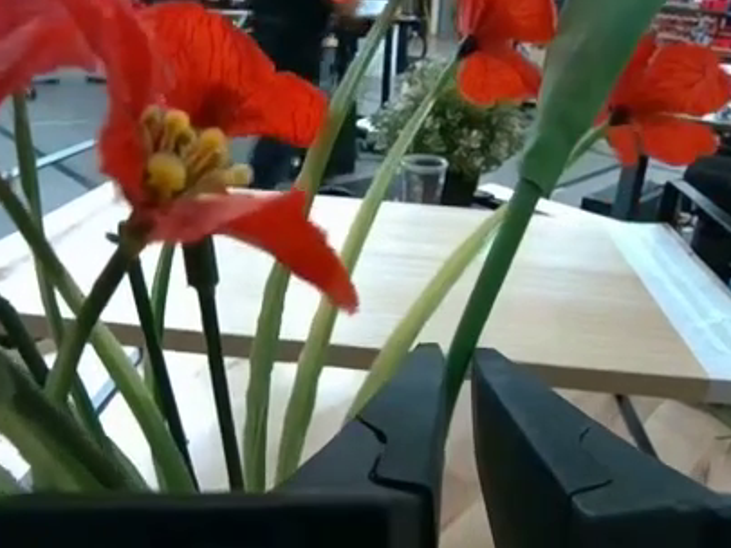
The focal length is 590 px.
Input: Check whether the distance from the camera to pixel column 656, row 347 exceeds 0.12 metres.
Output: Yes
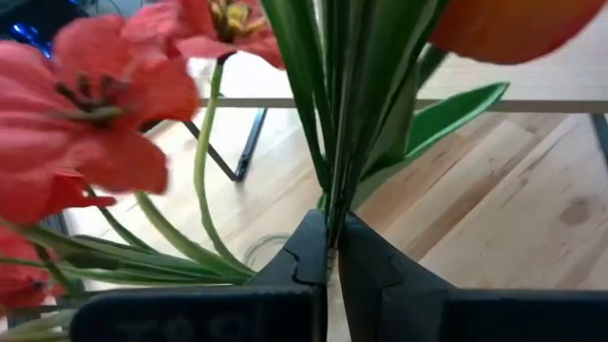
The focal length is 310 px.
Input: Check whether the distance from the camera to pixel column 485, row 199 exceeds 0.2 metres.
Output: Yes
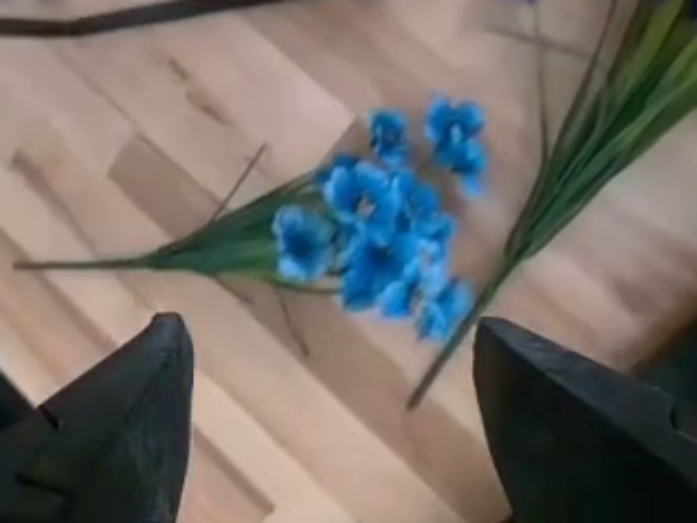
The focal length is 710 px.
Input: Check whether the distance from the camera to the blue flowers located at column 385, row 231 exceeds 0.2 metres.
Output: Yes
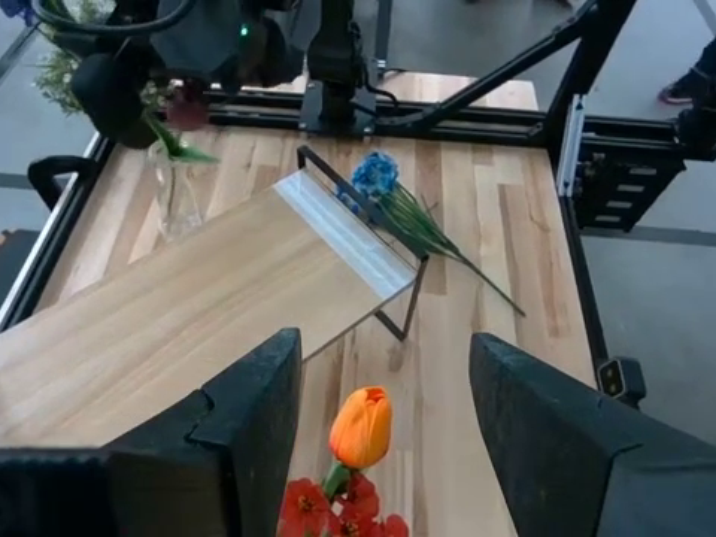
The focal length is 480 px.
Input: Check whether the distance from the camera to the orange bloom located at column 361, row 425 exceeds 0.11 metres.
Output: Yes
